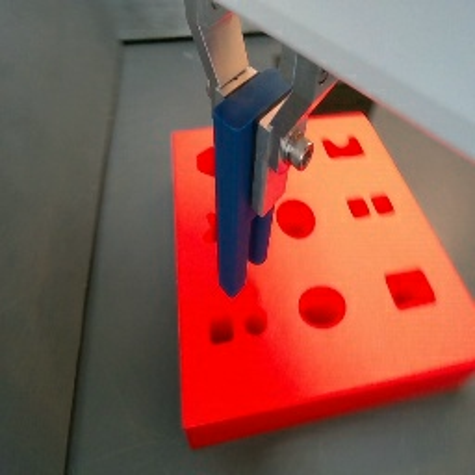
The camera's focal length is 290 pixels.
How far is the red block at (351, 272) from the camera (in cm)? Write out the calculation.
True size ≈ 22.6 cm
Opposite edges: (179, 289), (450, 263)
Size in the image = √((450 − 179)² + (289 − 263)²) = 272 px
Distance = focal length × true size ÷ size in the image = 290 × 22.6 ÷ 272 = 24.1 cm
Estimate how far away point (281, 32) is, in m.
0.08
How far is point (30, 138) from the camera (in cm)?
28.3
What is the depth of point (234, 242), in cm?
15.5
